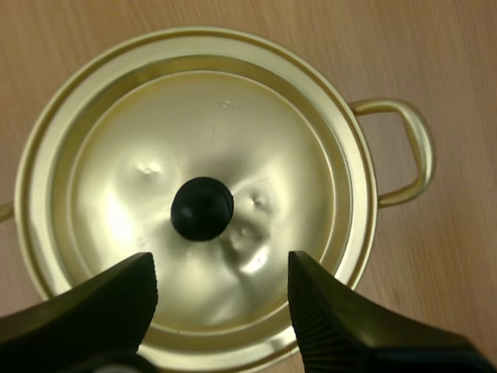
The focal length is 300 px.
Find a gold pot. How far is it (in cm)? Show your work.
Position in the image: (178, 105)
Opposite edges: (54, 96), (358, 280)
Size in pixels = √((358 − 54)² + (280 − 96)²) = 355 px
Real size ≈ 17.4 cm
Distance = focal length × real size ÷ size in pixels = 300 × 17.4 ÷ 355 = 14.7 cm
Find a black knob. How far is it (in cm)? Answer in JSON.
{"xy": [203, 203], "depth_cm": 12.3}
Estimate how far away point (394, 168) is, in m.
0.232
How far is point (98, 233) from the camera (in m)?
0.150
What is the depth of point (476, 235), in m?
0.242
